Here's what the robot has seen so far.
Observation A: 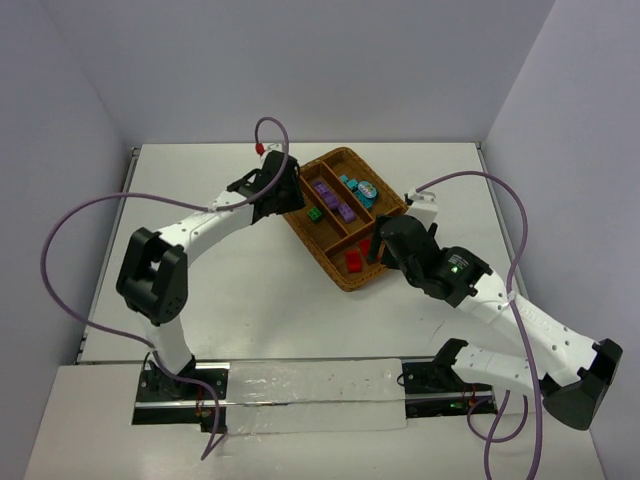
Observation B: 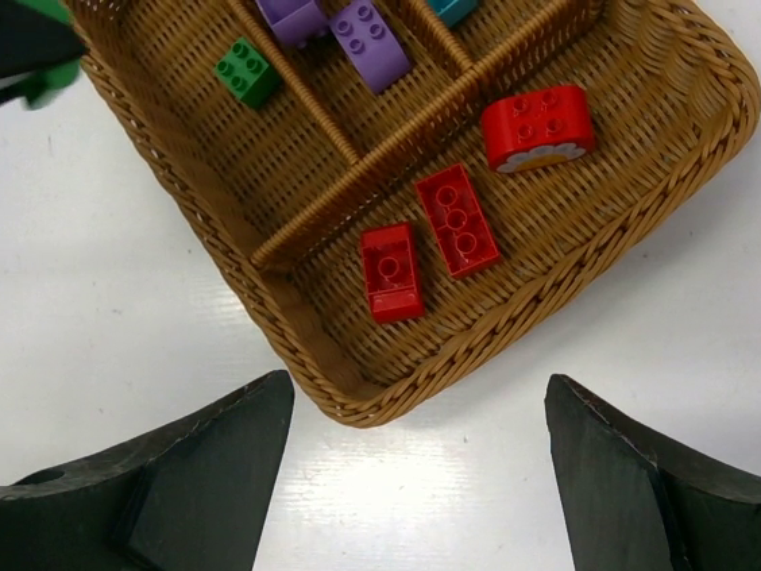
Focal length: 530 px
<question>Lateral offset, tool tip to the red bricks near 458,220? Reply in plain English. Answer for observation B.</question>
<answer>Approximately 1.8 cm right.</answer>
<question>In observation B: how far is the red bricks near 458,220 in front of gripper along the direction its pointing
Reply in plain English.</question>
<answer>Roughly 17.7 cm.</answer>
